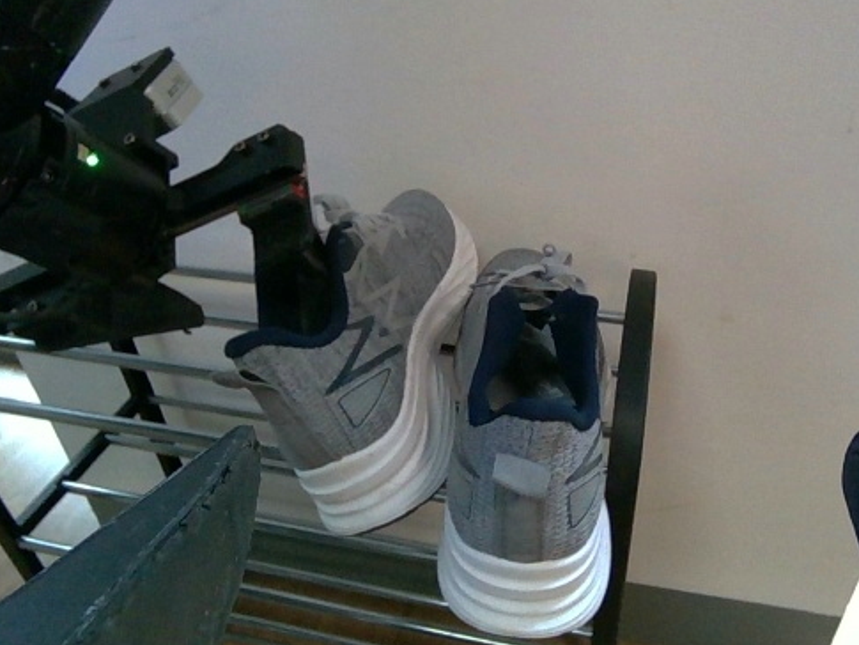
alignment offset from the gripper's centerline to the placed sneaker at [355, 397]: Left 3 inches and down 5 inches
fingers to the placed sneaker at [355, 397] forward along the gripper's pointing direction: 7 inches
